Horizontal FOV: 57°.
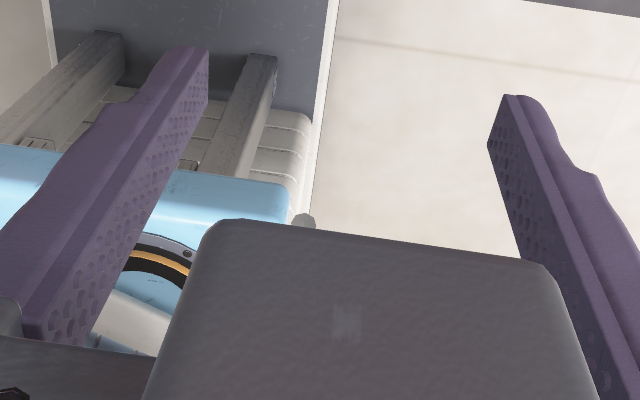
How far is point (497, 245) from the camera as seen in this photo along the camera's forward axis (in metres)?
1.639

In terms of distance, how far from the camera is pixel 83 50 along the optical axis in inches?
41.22

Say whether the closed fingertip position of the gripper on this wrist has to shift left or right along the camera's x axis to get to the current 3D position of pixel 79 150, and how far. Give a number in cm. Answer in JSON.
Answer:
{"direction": "left", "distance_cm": 5.5}

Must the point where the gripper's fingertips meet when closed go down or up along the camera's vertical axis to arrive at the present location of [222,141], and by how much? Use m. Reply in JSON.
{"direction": "up", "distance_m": 0.057}

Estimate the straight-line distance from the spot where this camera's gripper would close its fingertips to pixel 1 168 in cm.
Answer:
27.3

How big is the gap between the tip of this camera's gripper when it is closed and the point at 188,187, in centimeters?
21.4

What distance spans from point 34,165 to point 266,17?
802mm

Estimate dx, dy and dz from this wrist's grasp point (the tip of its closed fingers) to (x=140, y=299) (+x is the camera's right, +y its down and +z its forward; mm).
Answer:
(-126, 94, 218)

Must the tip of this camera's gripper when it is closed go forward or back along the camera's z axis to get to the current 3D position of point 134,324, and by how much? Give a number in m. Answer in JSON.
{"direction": "forward", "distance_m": 0.200}

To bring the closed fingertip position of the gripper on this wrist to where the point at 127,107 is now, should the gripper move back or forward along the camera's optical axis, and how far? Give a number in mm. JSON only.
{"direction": "back", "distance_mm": 39}

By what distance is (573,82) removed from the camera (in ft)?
4.426

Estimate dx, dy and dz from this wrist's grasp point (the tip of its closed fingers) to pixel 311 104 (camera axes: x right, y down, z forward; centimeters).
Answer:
(-2.6, -16.4, 102.1)

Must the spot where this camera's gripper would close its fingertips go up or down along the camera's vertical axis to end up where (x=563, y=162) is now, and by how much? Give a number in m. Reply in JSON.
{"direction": "down", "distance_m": 0.020}

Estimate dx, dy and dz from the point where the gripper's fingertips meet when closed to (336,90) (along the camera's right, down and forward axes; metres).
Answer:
(0.030, -0.233, 1.239)

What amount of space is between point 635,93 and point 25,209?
4.908 ft

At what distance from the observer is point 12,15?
4.453 ft

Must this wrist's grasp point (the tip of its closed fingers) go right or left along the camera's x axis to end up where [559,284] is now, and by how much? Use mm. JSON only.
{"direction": "right", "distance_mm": 35}

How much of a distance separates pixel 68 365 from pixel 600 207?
102mm

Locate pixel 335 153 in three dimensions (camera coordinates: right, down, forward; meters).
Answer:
(0.040, -0.119, 1.506)

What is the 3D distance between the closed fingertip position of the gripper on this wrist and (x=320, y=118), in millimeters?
1051
